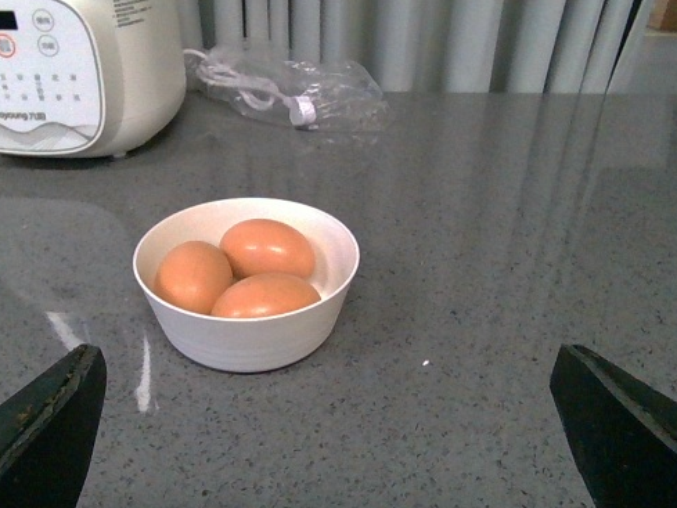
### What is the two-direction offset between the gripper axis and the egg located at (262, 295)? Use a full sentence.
To center the egg located at (262, 295) on the tool axis, the gripper moves 14 mm left and 87 mm down.

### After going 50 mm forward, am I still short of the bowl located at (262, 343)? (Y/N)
Y

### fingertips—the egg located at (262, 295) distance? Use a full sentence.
The Euclidean distance from the gripper fingertips to the egg located at (262, 295) is 165 mm.

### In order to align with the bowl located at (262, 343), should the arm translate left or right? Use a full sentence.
The side of the gripper that the bowl located at (262, 343) is on is the left.

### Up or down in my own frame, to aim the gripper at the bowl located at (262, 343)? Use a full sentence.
For pointing at the bowl located at (262, 343), the required vertical shift in the gripper frame is down.

